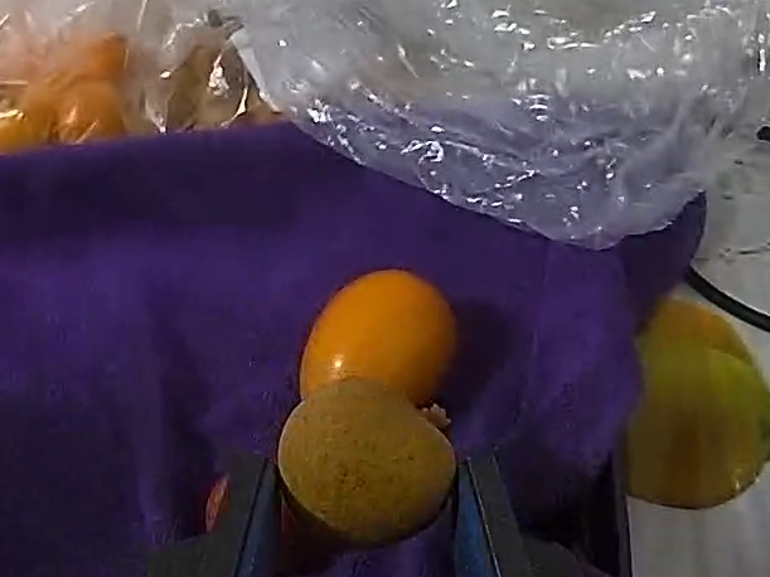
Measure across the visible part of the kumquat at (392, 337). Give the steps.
Actual span ≈ 3.3 cm
Edges: (311, 330), (456, 343)
Span in the image = √((456 − 311)² + (343 − 330)²) = 146 px
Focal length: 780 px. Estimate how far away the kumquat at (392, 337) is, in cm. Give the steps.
Depth = focal length × actual span / span in the image = 780 × 3.3 / 146 = 17.6 cm
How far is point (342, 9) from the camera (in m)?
0.238
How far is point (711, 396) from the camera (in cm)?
17.9
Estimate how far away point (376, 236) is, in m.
0.213
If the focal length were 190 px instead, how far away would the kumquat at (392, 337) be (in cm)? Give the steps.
Depth = focal length × actual span / span in the image = 190 × 3.3 / 146 = 4.3 cm
